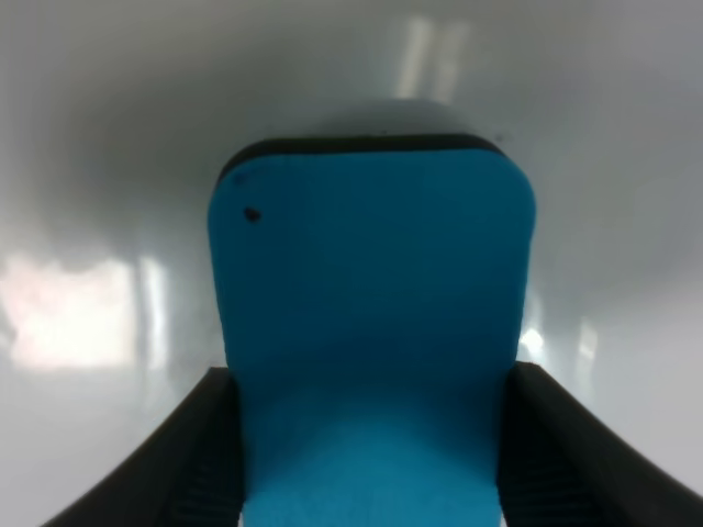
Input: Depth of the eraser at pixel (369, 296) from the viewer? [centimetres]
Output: approx. 10.7 cm
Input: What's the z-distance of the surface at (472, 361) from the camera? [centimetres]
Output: approx. 11.2 cm
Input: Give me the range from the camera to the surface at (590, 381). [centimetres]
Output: approx. 13.9 cm
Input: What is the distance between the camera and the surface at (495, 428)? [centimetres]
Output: approx. 11.6 cm
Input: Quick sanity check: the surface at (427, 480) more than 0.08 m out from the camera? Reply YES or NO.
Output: YES
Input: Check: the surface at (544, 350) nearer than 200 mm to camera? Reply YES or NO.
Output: YES
